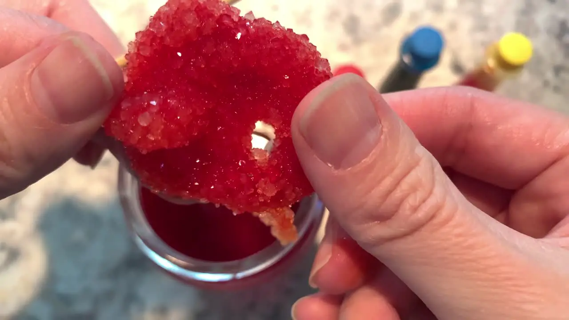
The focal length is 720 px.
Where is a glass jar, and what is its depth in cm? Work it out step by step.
Pixel: (209, 269)
Endpoints: (132, 234), (299, 257)
Span in pixels = sqrt((299 - 132)^2 + (257 - 234)^2) = 169 px
Physical span: about 6.8 cm
Distance = focal length * physical span / span in pixels = 720 * 6.8 / 169 = 29.0 cm
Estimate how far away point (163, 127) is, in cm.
21.7
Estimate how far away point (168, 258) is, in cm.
28.9
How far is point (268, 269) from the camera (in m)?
0.290
